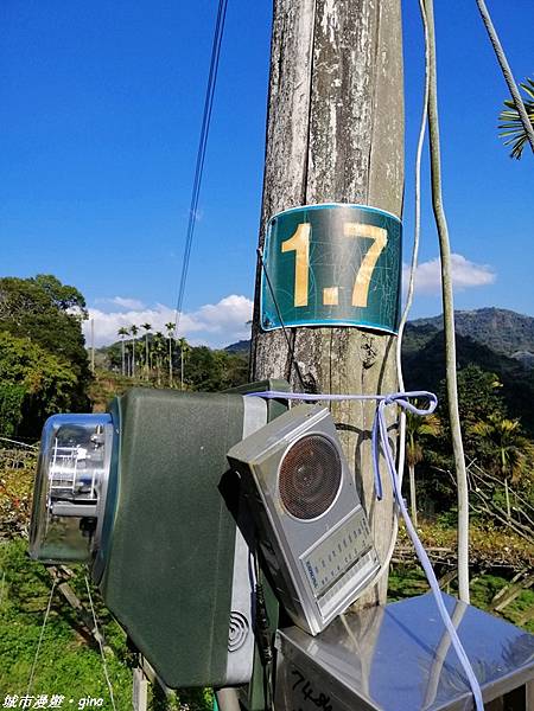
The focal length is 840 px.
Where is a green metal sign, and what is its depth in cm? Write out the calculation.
Location: (332, 268)
Opposite edges: (261, 276), (400, 260)
Size in pixels = √((400 − 261)² + (276 − 260)²) = 140 px
Actual size ≈ 17.8 cm
Distance from the camera = focal length × actual size ÷ size in pixels = 840 × 17.8 ÷ 140 = 106.8 cm
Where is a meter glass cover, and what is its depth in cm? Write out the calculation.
Location: (70, 487)
Opposite edges: (58, 562), (82, 415)
Size in pixels = √((82 − 58)² + (562 − 415)²) = 149 px
Actual size ≈ 16.0 cm
Distance from the camera = focal length × actual size ÷ size in pixels = 840 × 16.0 ÷ 149 = 90.2 cm
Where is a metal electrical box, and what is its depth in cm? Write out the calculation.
Location: (159, 524)
Opposite edges: (124, 396), (207, 685)
Size in pixels = √((207 − 124)² + (685 − 396)²) = 301 px
Actual size ≈ 32.3 cm
Distance from the camera = focal length × actual size ÷ size in pixels = 840 × 32.3 ÷ 301 = 90.1 cm
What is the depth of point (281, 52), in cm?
115.3
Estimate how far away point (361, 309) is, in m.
1.068
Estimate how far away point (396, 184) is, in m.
1.125
